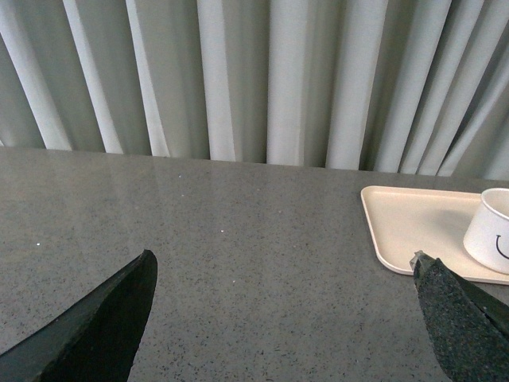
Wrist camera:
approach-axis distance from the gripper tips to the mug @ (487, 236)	248 millimetres.
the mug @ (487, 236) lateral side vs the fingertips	Right.
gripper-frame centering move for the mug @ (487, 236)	Right: 294 millimetres and down: 180 millimetres.
